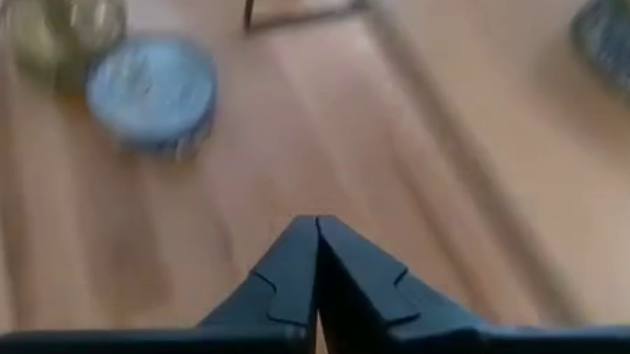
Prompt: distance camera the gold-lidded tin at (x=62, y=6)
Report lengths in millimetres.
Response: 319 mm

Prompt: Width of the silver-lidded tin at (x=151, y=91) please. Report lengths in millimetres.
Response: 82 mm

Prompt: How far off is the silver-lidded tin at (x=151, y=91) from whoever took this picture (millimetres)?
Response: 301 mm

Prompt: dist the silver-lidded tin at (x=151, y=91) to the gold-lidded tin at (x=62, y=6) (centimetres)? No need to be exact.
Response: 9 cm

